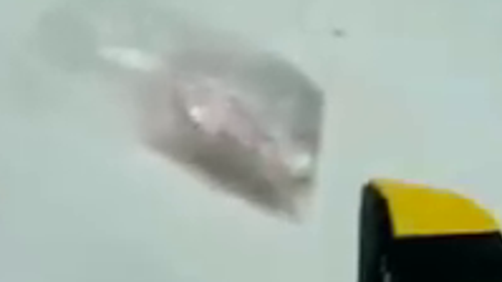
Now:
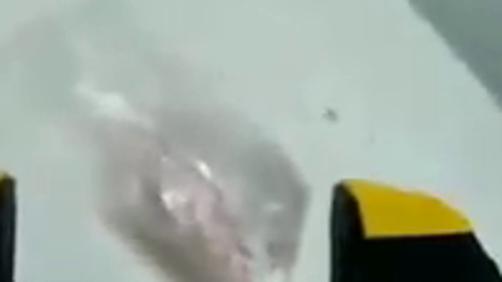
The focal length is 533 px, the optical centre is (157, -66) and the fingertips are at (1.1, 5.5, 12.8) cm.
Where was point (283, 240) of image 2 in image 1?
[304, 130]
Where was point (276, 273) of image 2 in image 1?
[303, 155]
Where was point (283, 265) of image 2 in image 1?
[309, 150]
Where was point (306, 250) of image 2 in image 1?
[328, 139]
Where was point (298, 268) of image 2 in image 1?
[323, 154]
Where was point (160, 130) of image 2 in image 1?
[179, 66]
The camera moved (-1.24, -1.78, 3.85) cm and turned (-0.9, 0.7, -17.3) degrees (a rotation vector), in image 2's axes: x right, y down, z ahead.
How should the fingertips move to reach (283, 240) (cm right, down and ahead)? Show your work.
In image 1: (304, 130)
Lens distortion: too large to triangulate
Depth by eye ≈ 16.6 cm
Right of the camera ≈ 4.6 cm
Down from the camera ≈ 11.1 cm
From the fingertips = (right, down, depth) - fingertips = (4.6, 11.1, 16.6) - (1.1, 5.5, 12.8) = (3.5, 5.6, 3.8) cm
Would the fingertips close on that exact spot? no
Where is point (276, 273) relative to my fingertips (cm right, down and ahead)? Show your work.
In image 1: (303, 155)
Lens distortion: too large to triangulate
Depth by eye ≈ 15.0 cm
Right of the camera ≈ 4.0 cm
Down from the camera ≈ 11.5 cm
From the fingertips = (right, down, depth) - fingertips = (4.0, 11.5, 15.0) - (1.1, 5.5, 12.8) = (2.9, 6.0, 2.2) cm
Would the fingertips close on that exact spot? no
